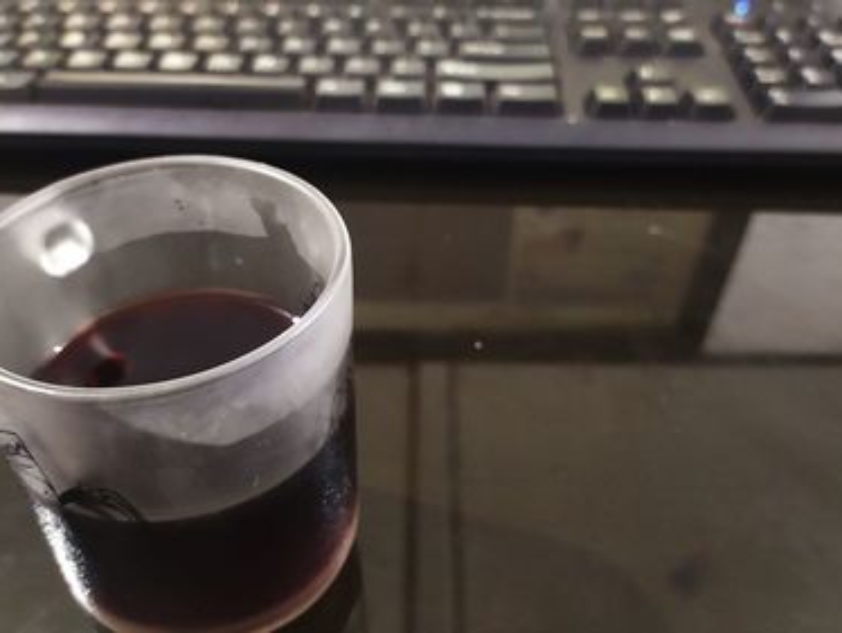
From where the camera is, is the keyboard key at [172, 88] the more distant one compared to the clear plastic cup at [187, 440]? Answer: Yes
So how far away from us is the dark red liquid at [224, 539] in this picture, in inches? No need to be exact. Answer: 11 inches
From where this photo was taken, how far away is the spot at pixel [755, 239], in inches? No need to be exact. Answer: 17 inches
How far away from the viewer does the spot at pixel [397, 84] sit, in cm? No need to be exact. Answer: 46 centimetres
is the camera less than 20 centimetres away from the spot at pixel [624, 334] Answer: No
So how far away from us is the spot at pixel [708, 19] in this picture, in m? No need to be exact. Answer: 0.52 metres
